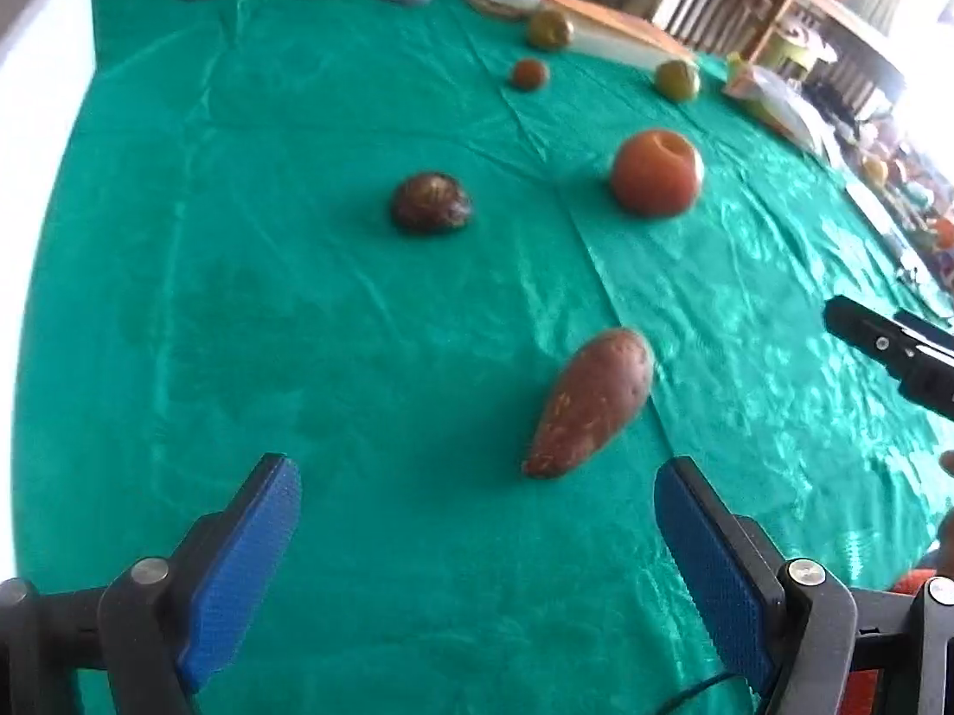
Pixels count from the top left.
**Question:** Would you mind estimating how wide the dark wrinkled fruit at (x=432, y=203) is?
1. 4.4 cm 2. 2.9 cm 3. 1.2 cm 4. 1.9 cm
**Answer:** 1

**Question:** Could you estimate how far the dark wrinkled fruit at (x=432, y=203) is from the camera?
1. 6.1 cm 2. 28.1 cm 3. 13.1 cm 4. 60.4 cm
**Answer:** 2

